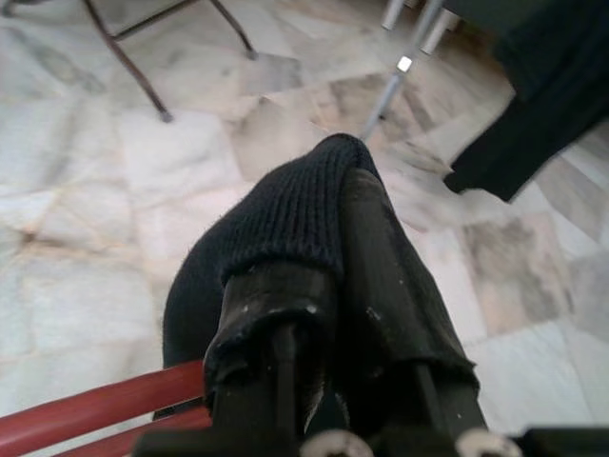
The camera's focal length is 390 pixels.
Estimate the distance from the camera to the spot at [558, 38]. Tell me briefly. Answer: Somewhere near 58 cm.
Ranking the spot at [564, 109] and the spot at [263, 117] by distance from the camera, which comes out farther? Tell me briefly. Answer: Probably the spot at [263, 117].
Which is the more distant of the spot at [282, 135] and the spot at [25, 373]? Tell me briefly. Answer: The spot at [282, 135], by depth.
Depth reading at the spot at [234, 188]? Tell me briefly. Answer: The depth is 95 cm.
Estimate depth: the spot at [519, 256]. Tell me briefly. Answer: 103 cm from the camera.
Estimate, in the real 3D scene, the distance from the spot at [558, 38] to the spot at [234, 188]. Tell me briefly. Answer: Somewhere around 69 cm.
